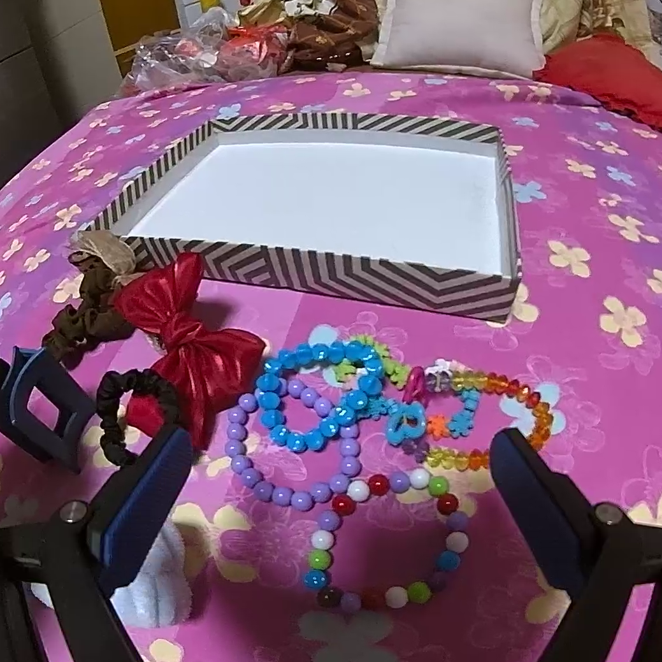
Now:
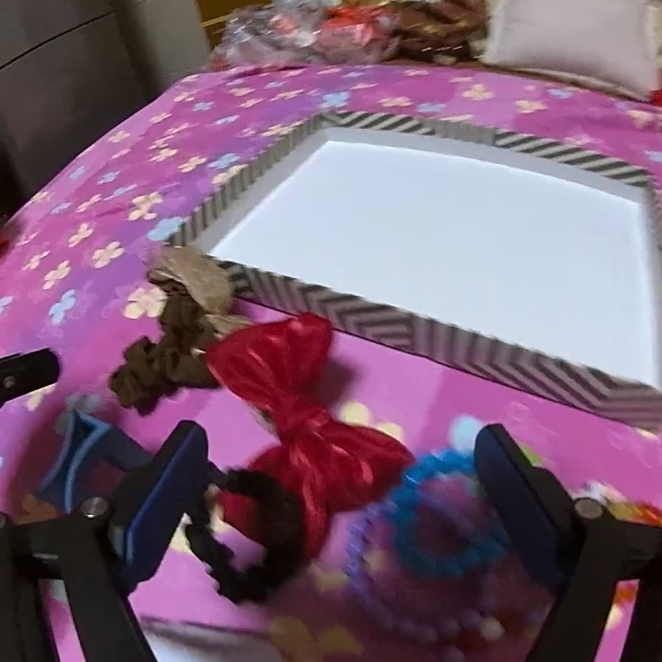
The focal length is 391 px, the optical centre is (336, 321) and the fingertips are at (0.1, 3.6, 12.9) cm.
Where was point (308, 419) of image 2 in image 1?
[188, 332]
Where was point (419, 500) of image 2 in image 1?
[280, 385]
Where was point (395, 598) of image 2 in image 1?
[271, 473]
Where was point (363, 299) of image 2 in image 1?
[228, 243]
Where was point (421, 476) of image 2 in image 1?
[280, 365]
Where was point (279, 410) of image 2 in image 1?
[166, 329]
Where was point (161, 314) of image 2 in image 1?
[81, 286]
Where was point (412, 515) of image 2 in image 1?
[275, 397]
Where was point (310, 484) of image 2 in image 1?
[191, 382]
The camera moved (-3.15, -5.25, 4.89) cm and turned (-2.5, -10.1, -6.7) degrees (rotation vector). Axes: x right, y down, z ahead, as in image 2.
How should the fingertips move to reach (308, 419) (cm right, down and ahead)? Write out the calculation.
Match in image 1: (188, 332)
Lens distortion: small
With the camera's turn undone = (188, 332) rotated by (2.5, 10.1, 6.7) degrees = (263, 302)
Shift in y = 302 − 419 = -117 px
Pixels from centre = 302 − 321 = -19 px
Depth = (focal length × move down − pixels from centre × move ahead) / shift = (391 × (-5.25) − (-19) × 4.89) / (-117) = (-2052.75 − (-92.91)) / (-117) = -1959.84 / (-117) = 16.8 cm
Right of the camera = (x − centre x) × depth / focal length = (308 − 336) × 16.8 / 391 = -1.2 cm
Down from the camera = (y − centre y) × depth / focal length = (419 − 321) × 16.8 / 391 = 4.2 cm
Offset = (right, down, depth) − fingertips = (-1.2, 4.2, 16.8) − (0.1, 3.6, 12.9) = (-1.3, 0.6, 3.9) cm
Would closing now pinch that exact spot? no
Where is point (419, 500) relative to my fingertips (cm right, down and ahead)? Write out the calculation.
Match in image 1: (280, 385)
Lens distortion: too large to triangulate
Depth ≈ 15.1 cm
Right of the camera ≈ 3.5 cm
Down from the camera ≈ 7.6 cm
Offset = (right, down, depth) − fingertips = (3.5, 7.6, 15.1) − (0.1, 3.6, 12.9) = (3.4, 4.0, 2.2) cm
Would closing now pinch that exact spot? no
